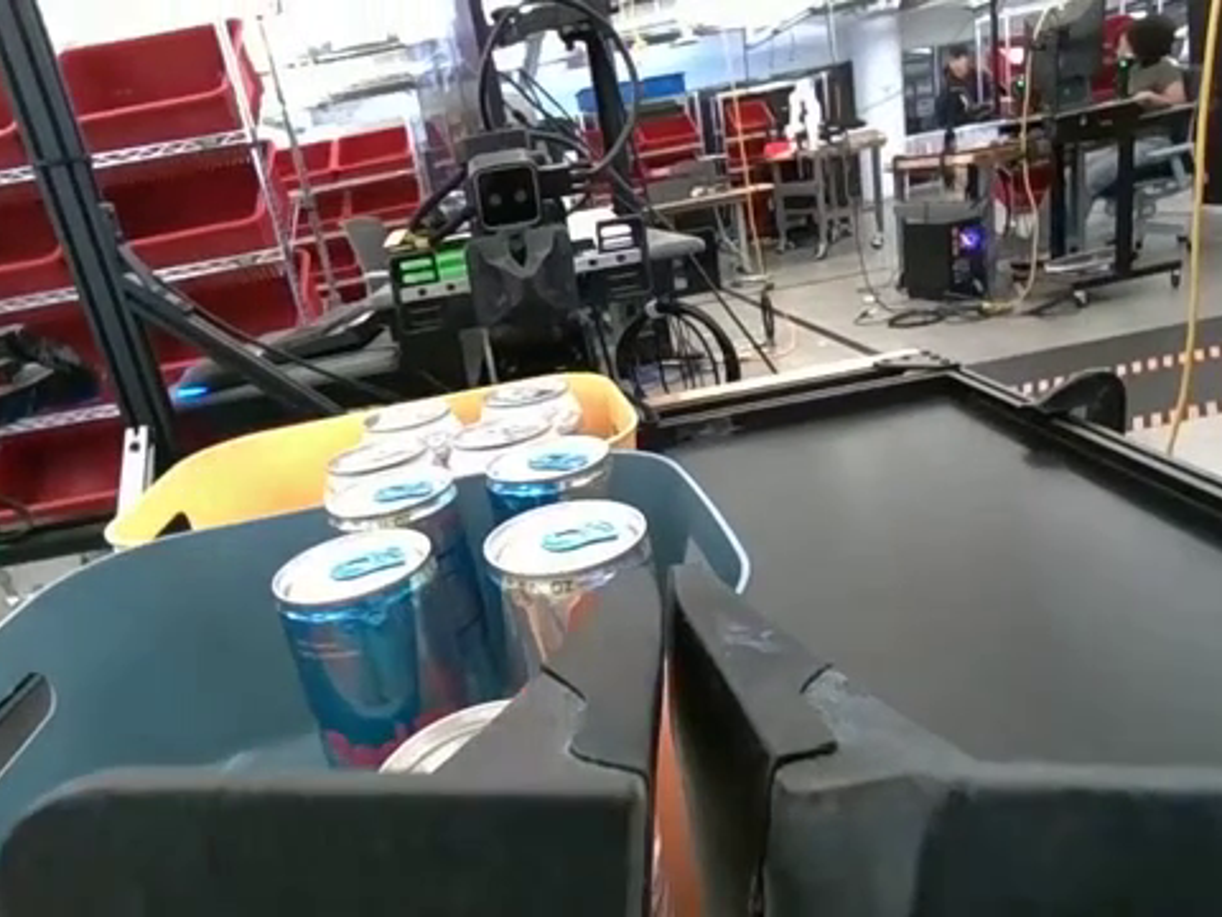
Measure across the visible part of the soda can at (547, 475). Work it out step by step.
Real span ~ 5.1 cm
Edge pixels: (487, 490), (608, 460)
Span in the image = sqrt((608 - 487)**2 + (490 - 460)**2) = 125 px
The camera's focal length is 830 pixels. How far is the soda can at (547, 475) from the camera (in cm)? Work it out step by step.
Distance = focal length * real span / span in the image = 830 * 5.1 / 125 = 33.9 cm
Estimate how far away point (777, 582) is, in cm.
49.9
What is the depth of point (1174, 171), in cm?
456.2
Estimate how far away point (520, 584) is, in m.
0.255
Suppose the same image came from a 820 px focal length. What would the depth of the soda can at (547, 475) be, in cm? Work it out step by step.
Distance = focal length * real span / span in the image = 820 * 5.1 / 125 = 33.5 cm
